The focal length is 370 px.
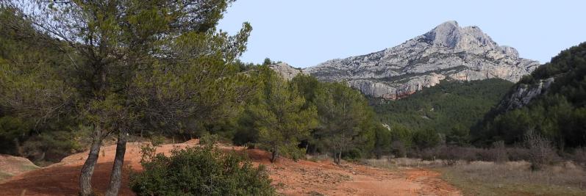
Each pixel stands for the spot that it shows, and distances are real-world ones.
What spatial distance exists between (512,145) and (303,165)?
3510cm

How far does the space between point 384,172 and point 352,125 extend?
6.32m

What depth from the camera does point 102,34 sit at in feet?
25.1

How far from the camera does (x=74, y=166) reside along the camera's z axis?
55.4 feet

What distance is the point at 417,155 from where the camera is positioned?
174 ft

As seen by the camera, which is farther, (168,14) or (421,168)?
(421,168)

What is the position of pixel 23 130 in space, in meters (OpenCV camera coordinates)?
(-16.11, 1.94, 22.38)

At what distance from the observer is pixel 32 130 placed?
949 inches

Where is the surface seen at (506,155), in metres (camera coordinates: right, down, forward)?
(19.97, 5.44, 35.00)

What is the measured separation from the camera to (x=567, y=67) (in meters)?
69.5

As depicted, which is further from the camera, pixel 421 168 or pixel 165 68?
pixel 421 168

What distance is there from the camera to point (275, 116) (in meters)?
24.5

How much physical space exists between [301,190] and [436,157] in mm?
35553

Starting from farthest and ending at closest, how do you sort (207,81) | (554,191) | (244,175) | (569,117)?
(569,117)
(554,191)
(244,175)
(207,81)

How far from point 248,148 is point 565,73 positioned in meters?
63.4

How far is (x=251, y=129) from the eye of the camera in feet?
90.5

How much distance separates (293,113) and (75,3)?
684 inches

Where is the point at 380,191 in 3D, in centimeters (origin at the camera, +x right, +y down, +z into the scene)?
(378, 403, 1614)

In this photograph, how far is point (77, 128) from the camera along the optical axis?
1144 cm

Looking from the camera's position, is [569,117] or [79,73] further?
[569,117]

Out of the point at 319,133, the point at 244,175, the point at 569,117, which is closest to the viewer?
the point at 244,175

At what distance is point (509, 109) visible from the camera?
67875 millimetres

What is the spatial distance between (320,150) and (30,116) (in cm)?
3295
